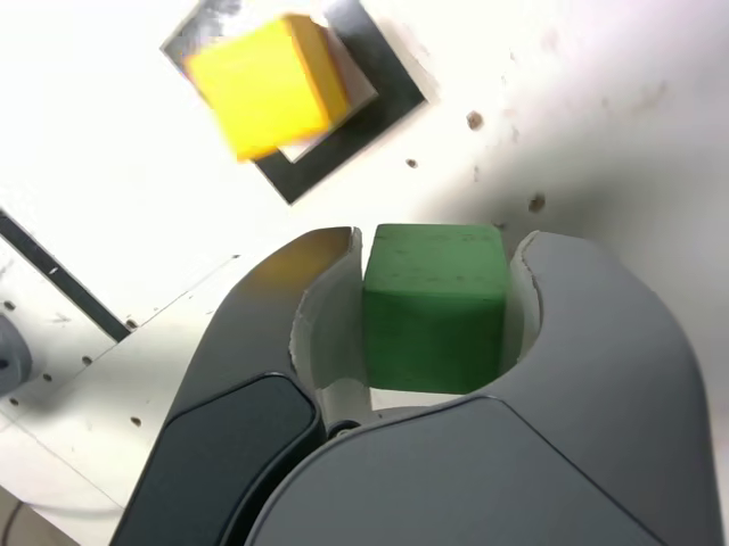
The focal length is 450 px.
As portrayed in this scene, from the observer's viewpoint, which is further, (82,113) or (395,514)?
(82,113)

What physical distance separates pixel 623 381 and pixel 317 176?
0.21 metres

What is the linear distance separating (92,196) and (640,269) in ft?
1.09

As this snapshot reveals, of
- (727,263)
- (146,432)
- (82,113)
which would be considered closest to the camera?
(727,263)

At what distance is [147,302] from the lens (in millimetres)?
316

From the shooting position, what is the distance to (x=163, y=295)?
1.019ft

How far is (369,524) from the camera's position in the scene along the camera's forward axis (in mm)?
50

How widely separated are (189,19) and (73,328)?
247 mm

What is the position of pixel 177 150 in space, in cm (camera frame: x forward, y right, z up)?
(26.0, -10.8, 7.2)

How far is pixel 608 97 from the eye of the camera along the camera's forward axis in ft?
0.69

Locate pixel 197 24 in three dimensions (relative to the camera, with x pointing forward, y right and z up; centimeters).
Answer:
(22.6, -8.4, 12.8)

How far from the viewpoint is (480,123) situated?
0.23 m

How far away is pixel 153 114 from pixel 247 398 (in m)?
0.23

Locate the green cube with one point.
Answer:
(435, 305)

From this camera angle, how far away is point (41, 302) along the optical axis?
334 millimetres

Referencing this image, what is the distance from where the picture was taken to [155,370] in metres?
0.35

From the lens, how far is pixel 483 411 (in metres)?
0.06

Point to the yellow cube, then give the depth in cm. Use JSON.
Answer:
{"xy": [264, 87], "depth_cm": 15.6}

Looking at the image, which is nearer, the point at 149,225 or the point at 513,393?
the point at 513,393
